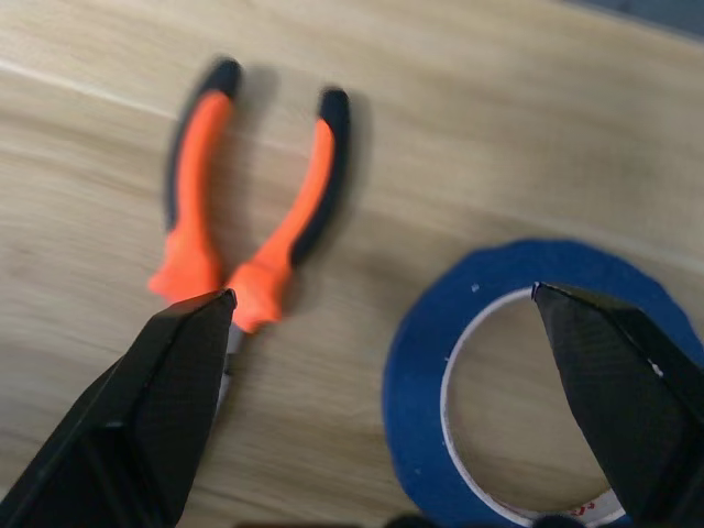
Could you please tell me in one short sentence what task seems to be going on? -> The gripper seems to be reaching toward items on a wooden surface, perhaps to pick one up, though it isn't clear which.
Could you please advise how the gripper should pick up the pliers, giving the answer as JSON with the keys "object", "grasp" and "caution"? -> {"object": "pliers", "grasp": "Close the fingers gently around one of the handles, or across both near the pivot.", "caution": "The handles are spread open and may swing when squeezed, so grip slowly and check the hold before lifting."}
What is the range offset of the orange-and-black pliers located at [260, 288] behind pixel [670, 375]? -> Close to 0.083 m.
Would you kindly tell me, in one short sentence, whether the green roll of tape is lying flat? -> The roll of tape is lying flat, but it is actually blue rather than green.
